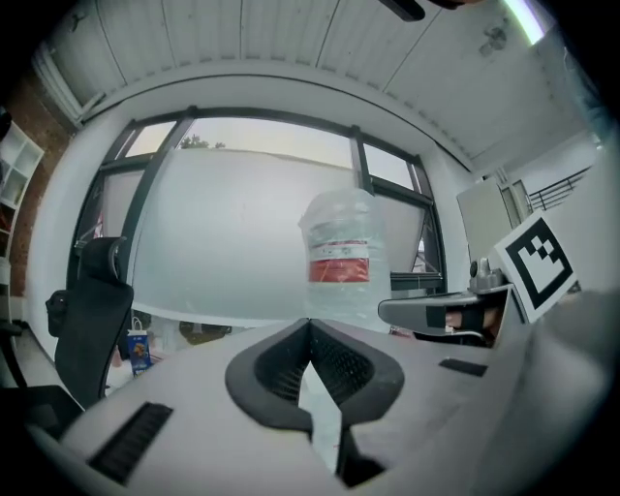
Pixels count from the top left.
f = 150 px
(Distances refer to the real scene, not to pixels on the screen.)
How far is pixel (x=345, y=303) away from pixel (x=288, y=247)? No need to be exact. 64 cm.
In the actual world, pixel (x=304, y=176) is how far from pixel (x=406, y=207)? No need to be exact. 100 cm.
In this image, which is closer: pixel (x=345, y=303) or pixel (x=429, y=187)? Pixel (x=345, y=303).
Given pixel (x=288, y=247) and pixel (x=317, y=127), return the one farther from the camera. Pixel (x=317, y=127).
